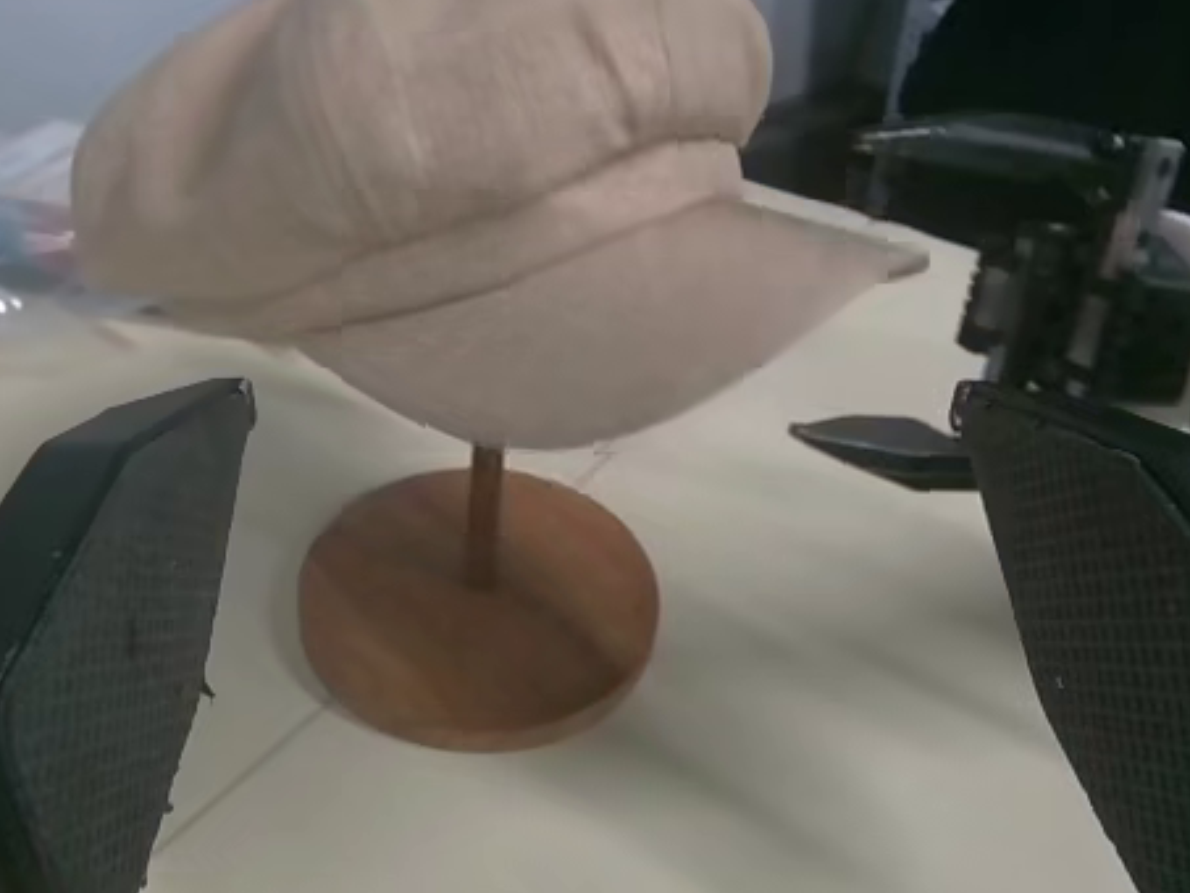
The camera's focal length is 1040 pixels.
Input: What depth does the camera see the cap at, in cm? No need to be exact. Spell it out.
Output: twenty-two centimetres
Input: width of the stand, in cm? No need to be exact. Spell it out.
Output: thirteen centimetres
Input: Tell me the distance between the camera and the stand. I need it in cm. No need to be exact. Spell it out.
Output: thirty-eight centimetres
